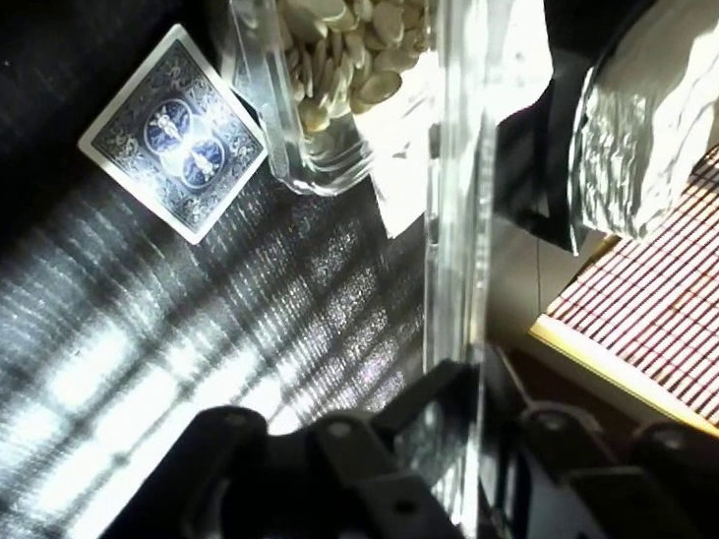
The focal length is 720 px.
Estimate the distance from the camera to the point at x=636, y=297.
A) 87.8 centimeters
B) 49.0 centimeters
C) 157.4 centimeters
C)
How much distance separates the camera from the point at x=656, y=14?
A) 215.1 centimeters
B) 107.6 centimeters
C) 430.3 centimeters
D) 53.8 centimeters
D)
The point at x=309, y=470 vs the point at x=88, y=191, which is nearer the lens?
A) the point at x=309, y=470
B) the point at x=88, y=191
A)
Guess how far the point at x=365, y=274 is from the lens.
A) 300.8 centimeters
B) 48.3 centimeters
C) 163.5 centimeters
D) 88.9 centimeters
B)
